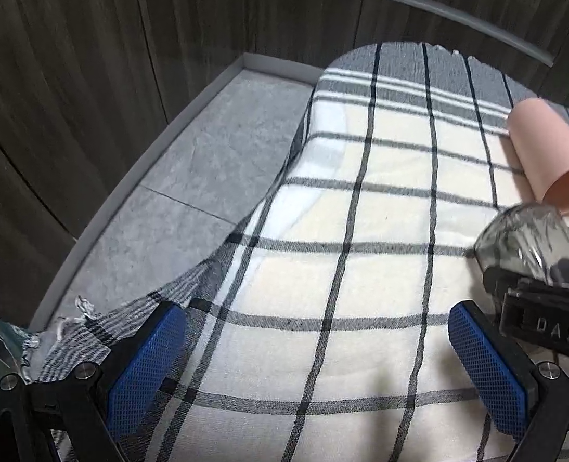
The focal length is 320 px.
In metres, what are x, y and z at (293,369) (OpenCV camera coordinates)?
(0.004, 0.078, 0.167)

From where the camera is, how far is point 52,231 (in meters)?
0.557

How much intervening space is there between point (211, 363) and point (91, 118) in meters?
0.616

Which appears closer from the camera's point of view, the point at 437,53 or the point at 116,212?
the point at 437,53

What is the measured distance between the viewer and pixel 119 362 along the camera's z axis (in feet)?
0.242

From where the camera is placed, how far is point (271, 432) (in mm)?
147

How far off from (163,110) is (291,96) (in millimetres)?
464

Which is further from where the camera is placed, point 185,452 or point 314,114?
point 314,114

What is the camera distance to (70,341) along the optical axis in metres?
0.154

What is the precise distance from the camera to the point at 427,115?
11.28 inches

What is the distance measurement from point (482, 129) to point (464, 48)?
2.183 ft

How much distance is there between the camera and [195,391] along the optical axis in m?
0.156

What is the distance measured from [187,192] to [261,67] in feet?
1.911

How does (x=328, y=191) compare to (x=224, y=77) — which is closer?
(x=328, y=191)

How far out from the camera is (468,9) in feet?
1.975

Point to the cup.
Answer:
(527, 246)

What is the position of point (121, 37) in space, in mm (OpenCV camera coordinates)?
(-359, -399, 522)

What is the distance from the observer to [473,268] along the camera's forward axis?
20.2cm
